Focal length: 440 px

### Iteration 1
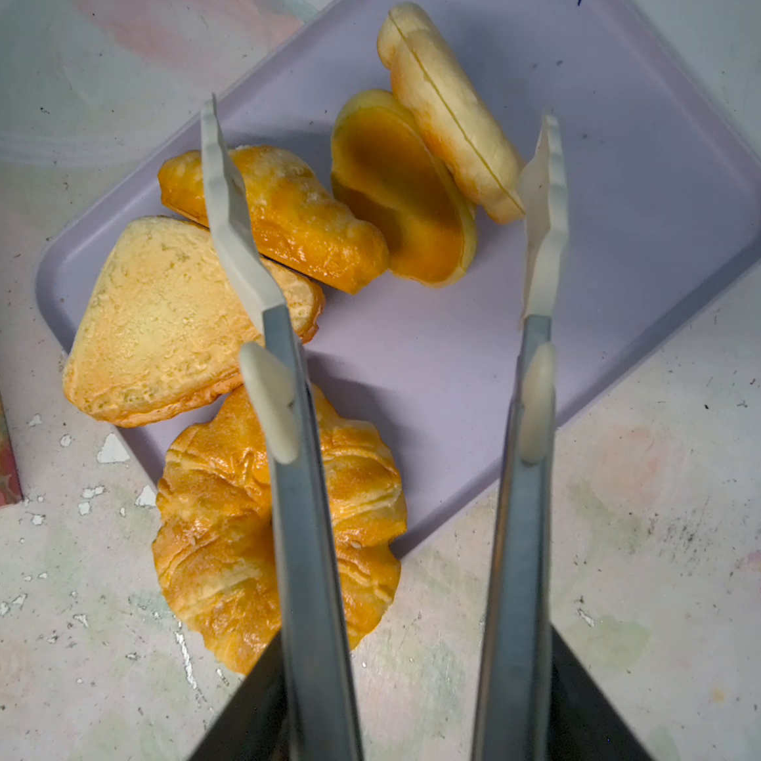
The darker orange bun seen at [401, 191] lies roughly 18.6 centimetres from the fingertips.
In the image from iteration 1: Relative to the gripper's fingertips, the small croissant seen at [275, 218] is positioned 5.8 centimetres left, 6.0 centimetres up and 15.0 centimetres forward.

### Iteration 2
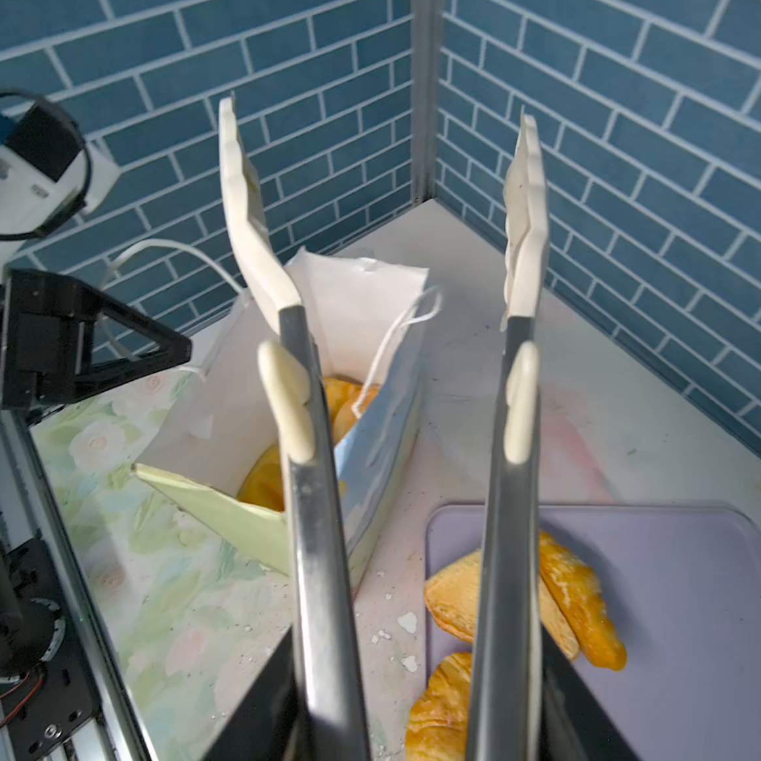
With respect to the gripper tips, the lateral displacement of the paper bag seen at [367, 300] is 3.1 centimetres left.

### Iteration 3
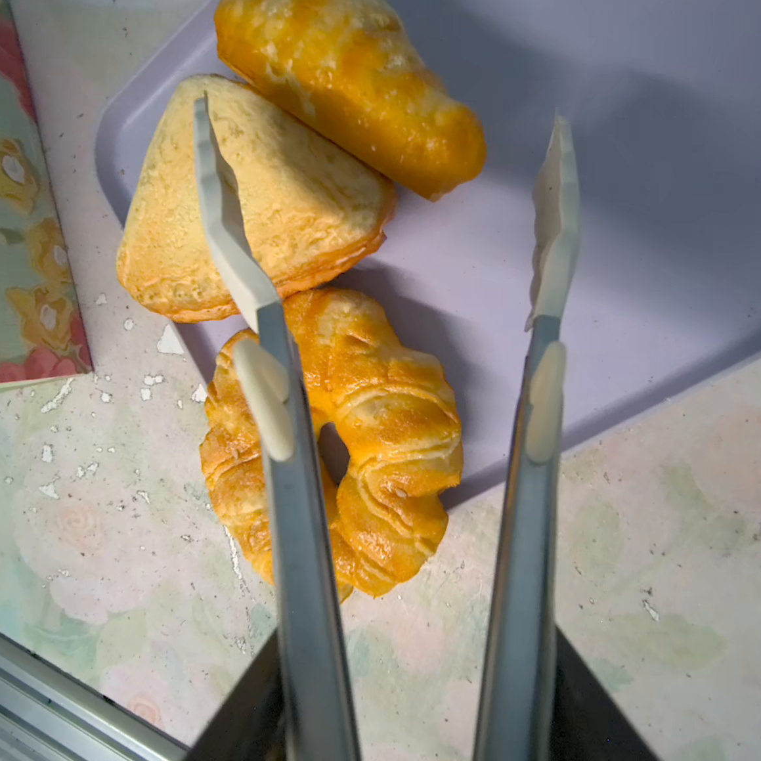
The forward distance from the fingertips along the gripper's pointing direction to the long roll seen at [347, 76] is 11.9 centimetres.
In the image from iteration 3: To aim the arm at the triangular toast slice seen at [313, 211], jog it 3.6 centimetres left and 6.6 centimetres up.
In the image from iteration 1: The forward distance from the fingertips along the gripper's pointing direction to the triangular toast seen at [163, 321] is 15.4 centimetres.
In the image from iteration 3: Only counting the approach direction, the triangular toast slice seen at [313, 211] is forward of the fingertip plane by 12.8 centimetres.
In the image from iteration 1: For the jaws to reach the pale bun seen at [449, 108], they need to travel 1.9 centimetres right, 10.0 centimetres up and 14.1 centimetres forward.
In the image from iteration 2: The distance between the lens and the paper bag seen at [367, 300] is 38.8 centimetres.
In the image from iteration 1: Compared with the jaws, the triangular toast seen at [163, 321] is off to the left.
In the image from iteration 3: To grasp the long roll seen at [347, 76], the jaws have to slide left.
